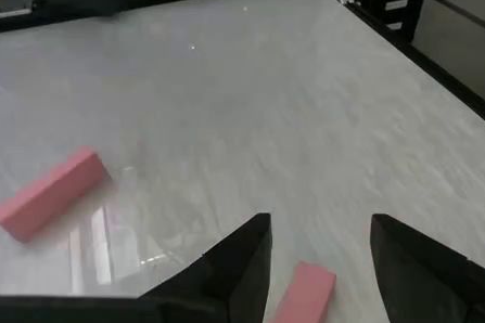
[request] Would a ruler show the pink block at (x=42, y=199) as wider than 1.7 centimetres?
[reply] Yep.
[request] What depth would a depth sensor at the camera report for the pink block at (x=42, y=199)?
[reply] About 24.2 centimetres.
